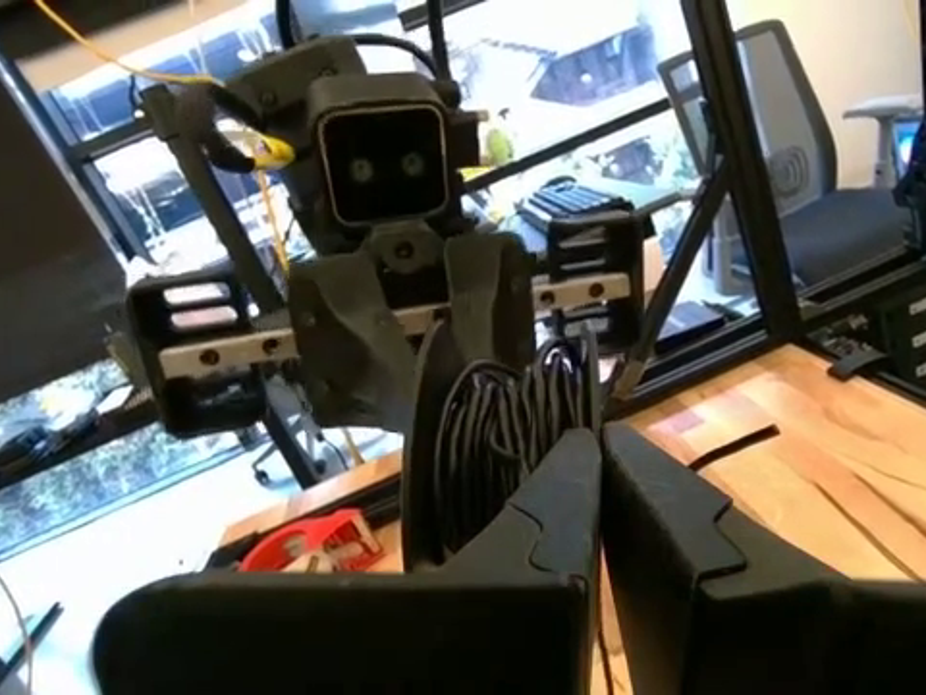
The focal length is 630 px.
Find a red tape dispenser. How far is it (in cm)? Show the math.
Location: (325, 543)
Edges: (256, 547), (375, 538)
Apparent size = √((375 - 256)² + (547 - 538)²) = 119 px
True size ≈ 12.2 cm
Depth = focal length × true size / apparent size = 630 × 12.2 / 119 = 64.6 cm
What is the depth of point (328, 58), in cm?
26.3
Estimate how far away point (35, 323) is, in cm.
280.2
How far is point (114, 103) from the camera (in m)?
2.758
